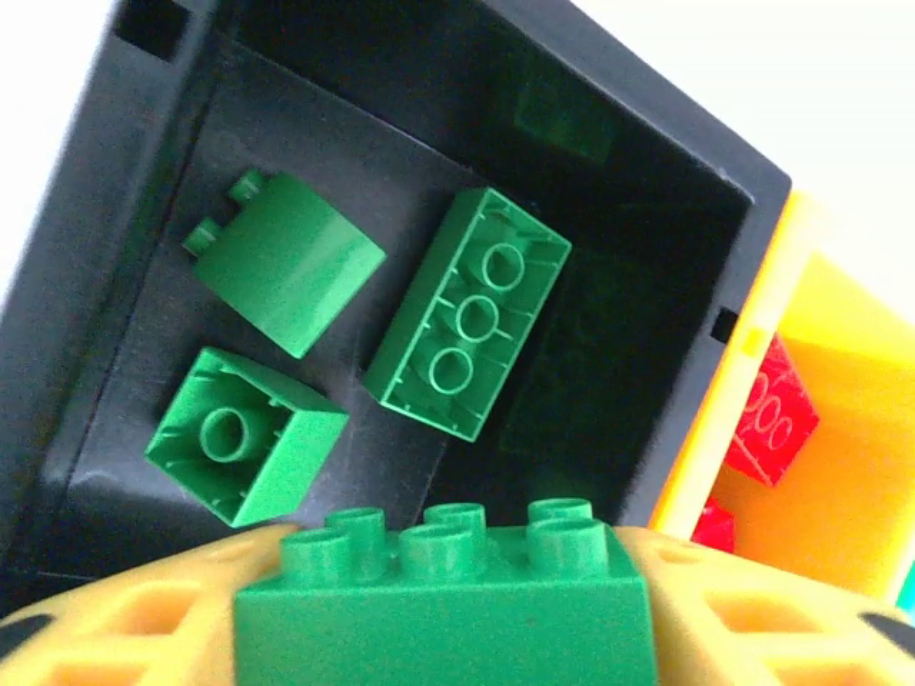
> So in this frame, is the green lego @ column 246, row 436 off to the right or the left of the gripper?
Left
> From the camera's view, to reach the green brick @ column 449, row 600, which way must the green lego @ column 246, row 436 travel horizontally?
Right
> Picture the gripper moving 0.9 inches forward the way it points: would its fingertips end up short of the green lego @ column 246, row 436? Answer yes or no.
Yes
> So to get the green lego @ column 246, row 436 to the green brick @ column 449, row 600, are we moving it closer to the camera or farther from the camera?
Closer
